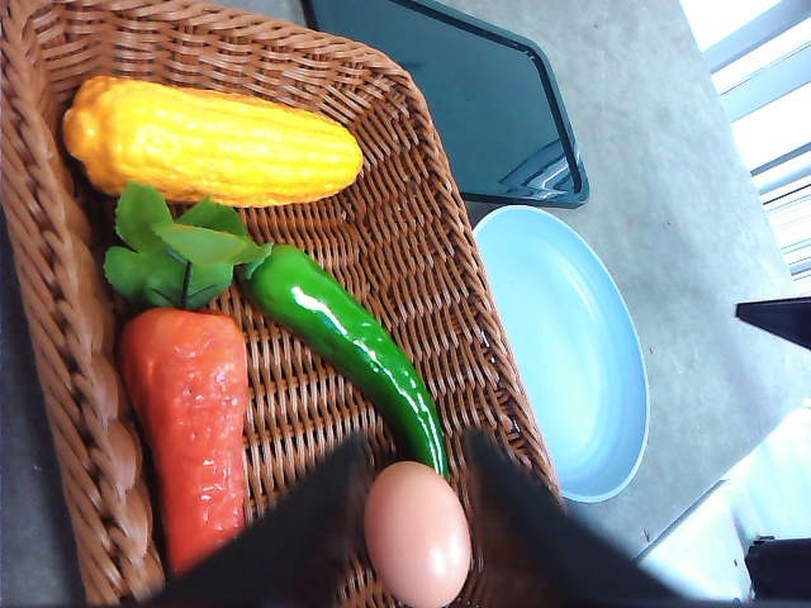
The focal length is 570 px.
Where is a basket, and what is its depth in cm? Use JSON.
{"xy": [444, 255], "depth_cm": 29.4}
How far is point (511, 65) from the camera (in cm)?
50.4
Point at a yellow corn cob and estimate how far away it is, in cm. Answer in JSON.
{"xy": [208, 141], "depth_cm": 21.8}
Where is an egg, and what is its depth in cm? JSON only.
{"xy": [417, 532], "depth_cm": 23.5}
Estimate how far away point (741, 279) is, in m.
0.736
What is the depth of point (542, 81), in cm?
53.5
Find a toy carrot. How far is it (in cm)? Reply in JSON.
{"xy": [190, 423], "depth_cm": 19.6}
